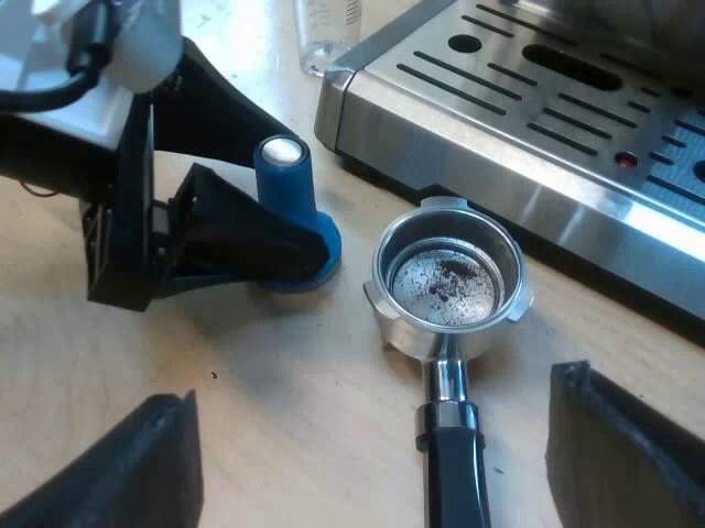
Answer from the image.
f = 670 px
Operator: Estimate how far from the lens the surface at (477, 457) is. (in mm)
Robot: 245 millimeters
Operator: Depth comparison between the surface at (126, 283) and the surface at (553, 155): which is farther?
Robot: The surface at (553, 155)
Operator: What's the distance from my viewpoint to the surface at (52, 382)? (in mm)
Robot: 299 millimeters
